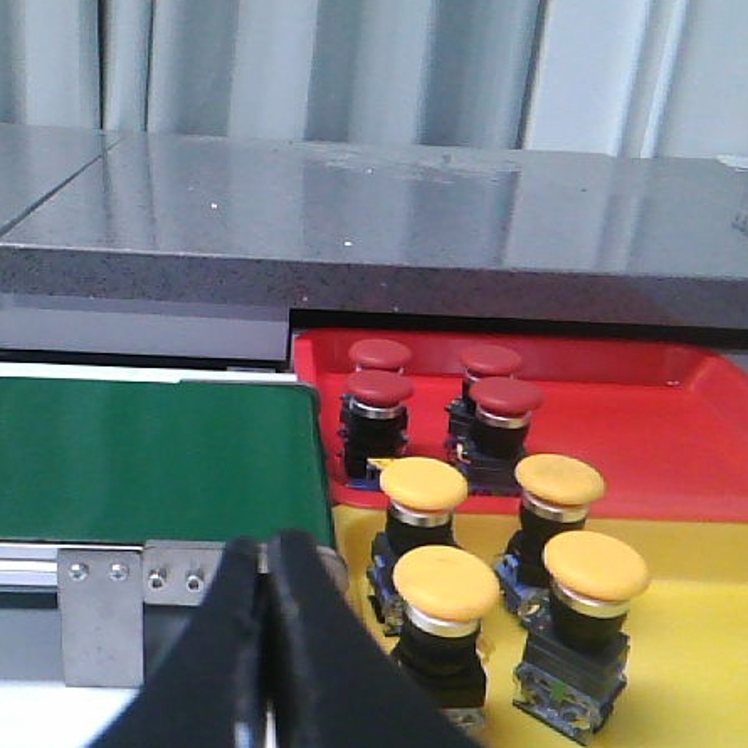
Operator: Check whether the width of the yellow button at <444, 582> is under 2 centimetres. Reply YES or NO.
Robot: NO
